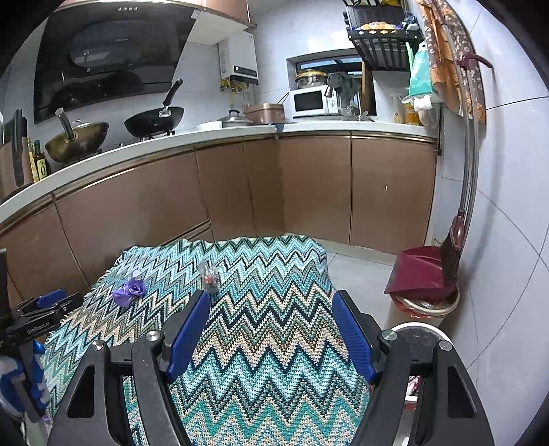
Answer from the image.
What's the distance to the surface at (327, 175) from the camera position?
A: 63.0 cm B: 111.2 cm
B
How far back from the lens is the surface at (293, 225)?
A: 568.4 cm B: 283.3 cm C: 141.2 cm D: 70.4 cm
C
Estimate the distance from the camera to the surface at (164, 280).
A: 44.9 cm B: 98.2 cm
A
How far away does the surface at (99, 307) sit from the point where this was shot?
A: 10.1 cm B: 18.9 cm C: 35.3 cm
C
